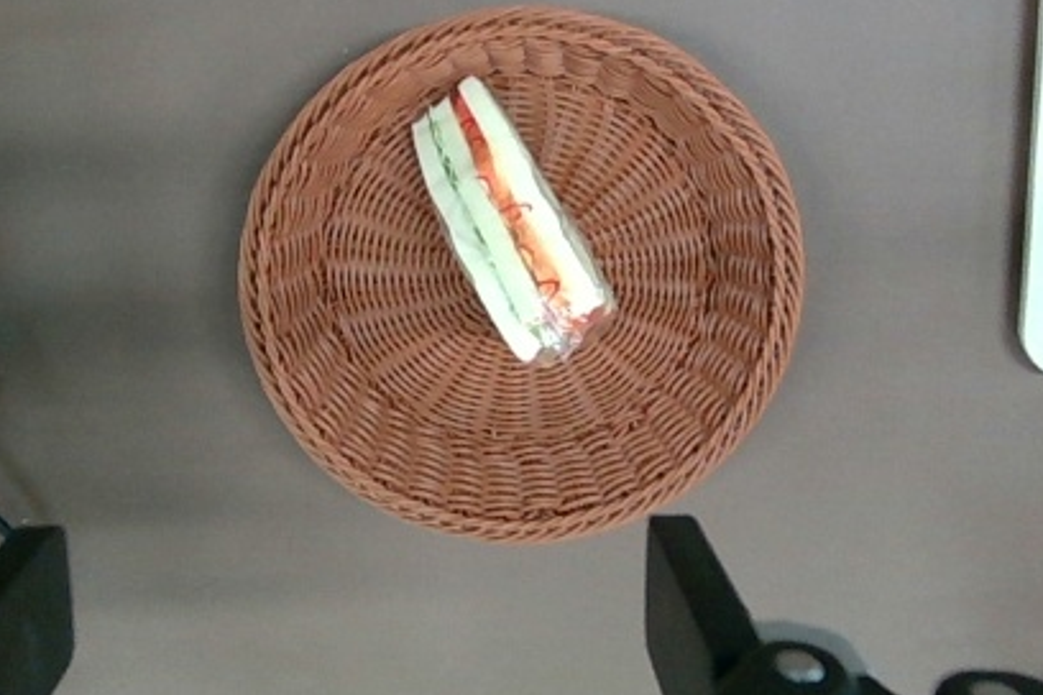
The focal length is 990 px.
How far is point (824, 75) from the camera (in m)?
0.545
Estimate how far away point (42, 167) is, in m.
0.549
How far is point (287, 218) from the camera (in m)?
0.517
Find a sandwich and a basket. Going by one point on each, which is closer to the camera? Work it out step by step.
Sandwich: pixel (509, 218), depth ≈ 47.3 cm
Basket: pixel (354, 407), depth ≈ 55.7 cm
Depths: 47.3 < 55.7
Closer to the camera: sandwich
